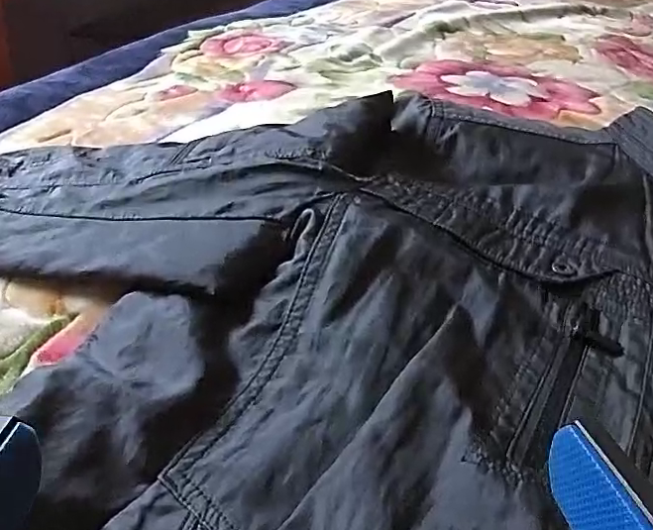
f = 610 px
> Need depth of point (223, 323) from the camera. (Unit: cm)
approx. 27 cm
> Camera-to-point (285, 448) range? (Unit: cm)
approx. 21 cm
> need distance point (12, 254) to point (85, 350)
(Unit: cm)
approx. 9 cm
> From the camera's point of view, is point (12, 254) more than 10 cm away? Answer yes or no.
yes
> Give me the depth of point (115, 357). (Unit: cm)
approx. 25 cm
